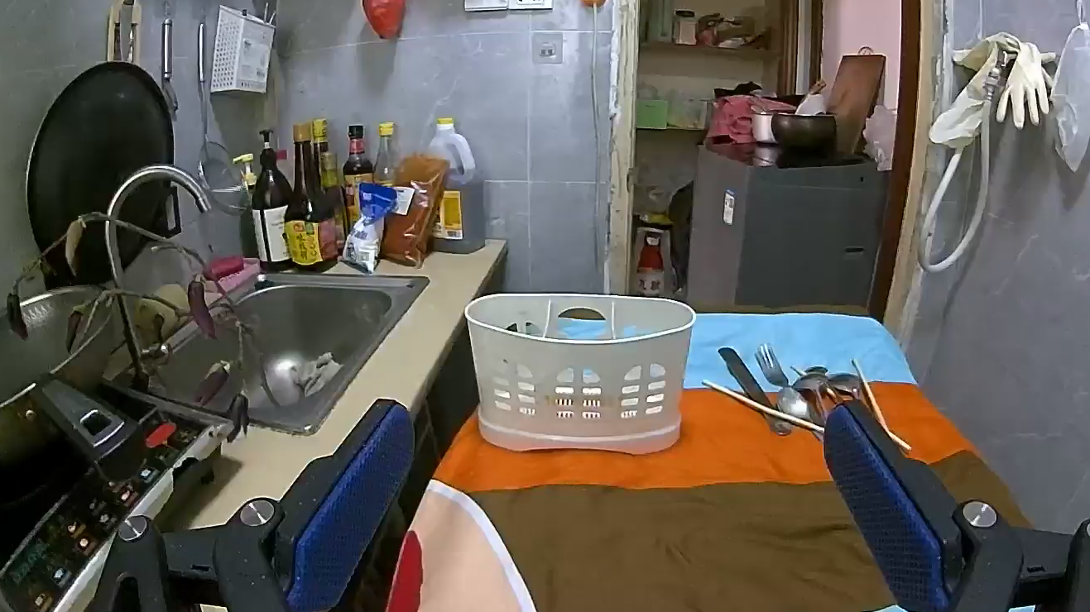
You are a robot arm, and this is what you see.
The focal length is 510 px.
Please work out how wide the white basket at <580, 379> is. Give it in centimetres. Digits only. 17.9
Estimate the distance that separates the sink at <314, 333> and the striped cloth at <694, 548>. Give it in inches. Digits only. 29.4
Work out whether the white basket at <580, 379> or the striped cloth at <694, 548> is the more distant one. white basket
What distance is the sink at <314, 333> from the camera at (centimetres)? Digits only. 78.1
